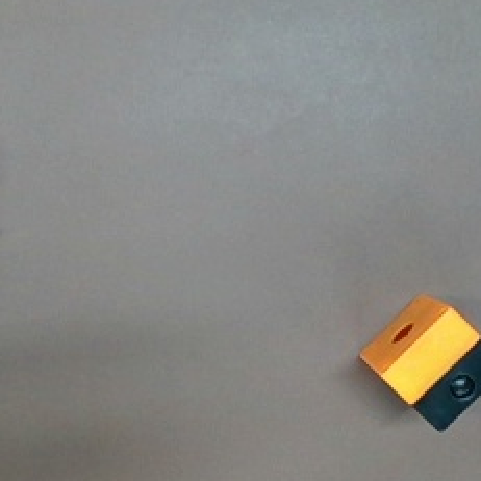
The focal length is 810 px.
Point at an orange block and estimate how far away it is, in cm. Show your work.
Pixel: (419, 348)
Edges: (386, 381), (456, 310)
Apparent size = √((456 − 386)² + (381 − 310)²) = 100 px
Physical size ≈ 7.2 cm
Distance from the camera = focal length × physical size / apparent size = 810 × 7.2 / 100 = 58.3 cm
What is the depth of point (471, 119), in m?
0.628
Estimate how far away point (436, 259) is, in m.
0.647
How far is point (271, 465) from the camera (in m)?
0.679
